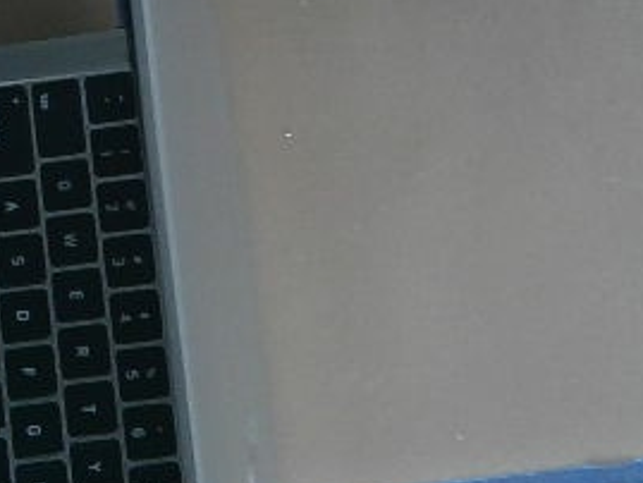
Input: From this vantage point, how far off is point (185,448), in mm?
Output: Approximately 162mm.
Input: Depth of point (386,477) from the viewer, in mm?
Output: Approximately 378mm.
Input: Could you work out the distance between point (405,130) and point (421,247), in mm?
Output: Approximately 41mm.
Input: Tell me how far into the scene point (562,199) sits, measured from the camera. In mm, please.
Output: Approximately 395mm.
